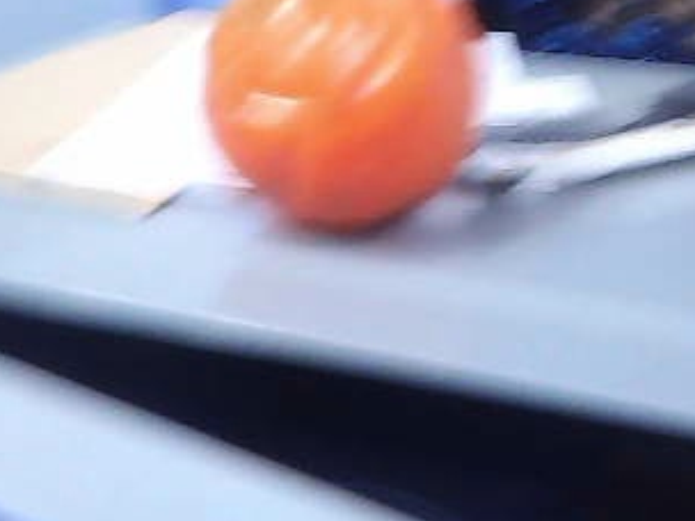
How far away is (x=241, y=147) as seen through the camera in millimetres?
269

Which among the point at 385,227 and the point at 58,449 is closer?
the point at 58,449

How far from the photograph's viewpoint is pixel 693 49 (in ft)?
1.942

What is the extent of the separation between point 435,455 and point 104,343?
87 mm

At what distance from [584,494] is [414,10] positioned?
0.120 m

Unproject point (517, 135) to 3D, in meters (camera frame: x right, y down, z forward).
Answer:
(0.056, -0.041, 0.338)

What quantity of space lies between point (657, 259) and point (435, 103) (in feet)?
0.250

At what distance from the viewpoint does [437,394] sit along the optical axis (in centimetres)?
23.2

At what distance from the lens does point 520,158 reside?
1.073ft

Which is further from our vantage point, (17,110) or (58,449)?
(17,110)

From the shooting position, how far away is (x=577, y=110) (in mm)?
373

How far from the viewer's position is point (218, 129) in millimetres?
277

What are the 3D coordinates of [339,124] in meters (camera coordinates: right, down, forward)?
(-0.002, -0.033, 0.251)

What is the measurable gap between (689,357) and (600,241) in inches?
2.42

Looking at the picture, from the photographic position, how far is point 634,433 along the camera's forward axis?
218 millimetres

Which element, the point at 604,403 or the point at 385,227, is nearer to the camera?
the point at 604,403

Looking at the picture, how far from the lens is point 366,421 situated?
243 millimetres

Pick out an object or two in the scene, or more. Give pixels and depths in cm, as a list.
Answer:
- orange (341,85): 25.0 cm
